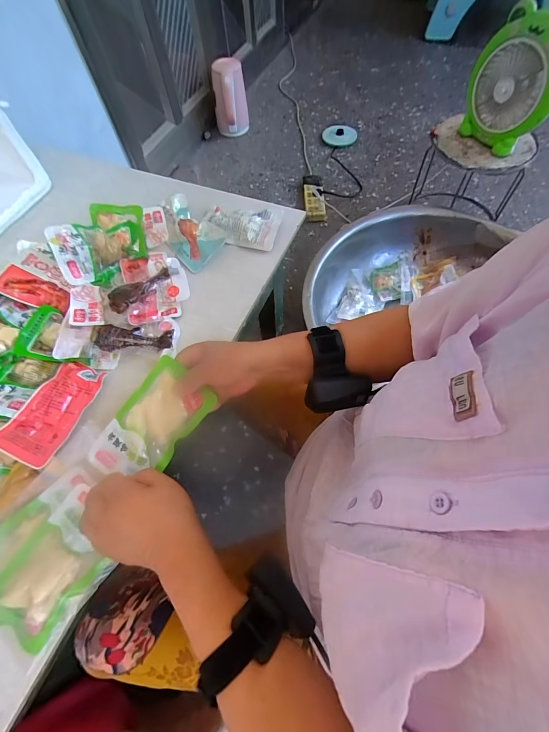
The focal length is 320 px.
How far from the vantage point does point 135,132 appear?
1.207 meters

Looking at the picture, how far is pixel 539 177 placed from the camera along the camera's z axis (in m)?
1.246

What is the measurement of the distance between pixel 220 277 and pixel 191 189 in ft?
0.980

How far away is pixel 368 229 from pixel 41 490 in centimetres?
97.9

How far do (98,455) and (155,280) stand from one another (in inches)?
9.93

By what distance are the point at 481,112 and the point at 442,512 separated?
1.180m

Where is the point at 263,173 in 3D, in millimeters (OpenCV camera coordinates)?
(-49, -833, 1402)

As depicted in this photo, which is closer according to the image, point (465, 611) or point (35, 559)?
point (465, 611)

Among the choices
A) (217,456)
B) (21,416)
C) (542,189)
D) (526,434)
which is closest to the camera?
(526,434)

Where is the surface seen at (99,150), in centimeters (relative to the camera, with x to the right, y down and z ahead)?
(-56.8, -70.2, 105.7)

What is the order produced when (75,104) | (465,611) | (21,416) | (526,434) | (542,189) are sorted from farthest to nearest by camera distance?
(542,189), (75,104), (21,416), (526,434), (465,611)

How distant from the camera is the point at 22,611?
31.6 cm

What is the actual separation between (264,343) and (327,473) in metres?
0.155

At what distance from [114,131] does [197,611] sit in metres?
1.378

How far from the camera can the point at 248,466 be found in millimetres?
835

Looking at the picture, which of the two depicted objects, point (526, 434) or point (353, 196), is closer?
point (526, 434)

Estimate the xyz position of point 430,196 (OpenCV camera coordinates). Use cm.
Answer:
(59.2, -64.6, 123.6)

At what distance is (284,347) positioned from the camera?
0.350 m

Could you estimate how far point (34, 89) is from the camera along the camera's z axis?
86.4 cm

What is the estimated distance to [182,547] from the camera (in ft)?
0.898

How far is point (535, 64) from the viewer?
769 mm

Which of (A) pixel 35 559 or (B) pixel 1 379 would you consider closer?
(A) pixel 35 559

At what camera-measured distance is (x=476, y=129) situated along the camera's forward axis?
92.3 cm
